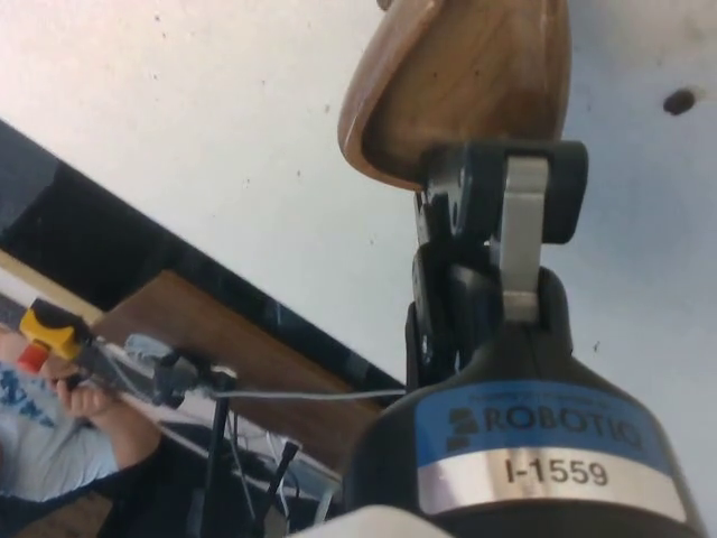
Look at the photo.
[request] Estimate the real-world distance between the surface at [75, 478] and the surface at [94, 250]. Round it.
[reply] approx. 66 centimetres
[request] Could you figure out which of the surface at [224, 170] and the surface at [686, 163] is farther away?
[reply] the surface at [224, 170]
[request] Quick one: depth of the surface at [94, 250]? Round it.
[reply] approx. 126 centimetres
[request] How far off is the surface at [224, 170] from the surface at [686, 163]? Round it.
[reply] approx. 27 centimetres
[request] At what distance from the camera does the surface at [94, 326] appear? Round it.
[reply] approx. 104 centimetres
